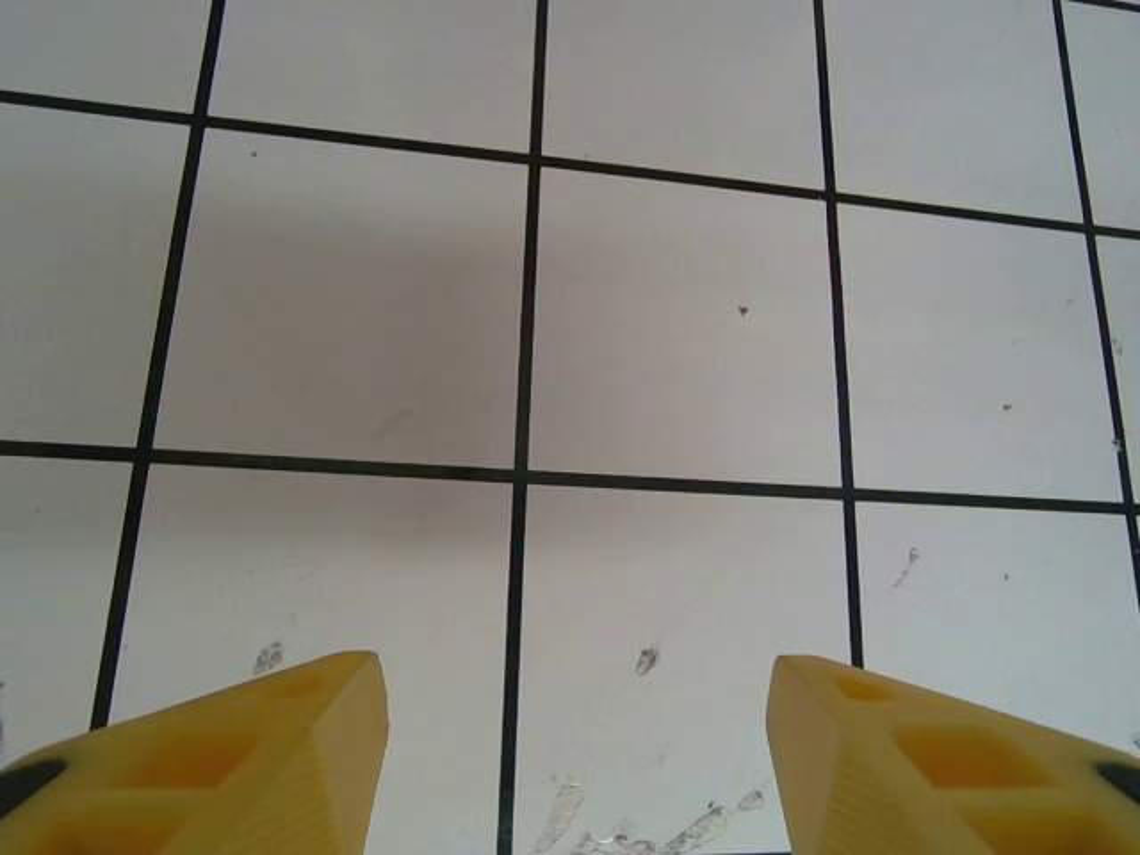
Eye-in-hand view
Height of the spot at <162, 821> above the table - 12.9 cm
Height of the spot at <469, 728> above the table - 0.0 cm
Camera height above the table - 19.6 cm
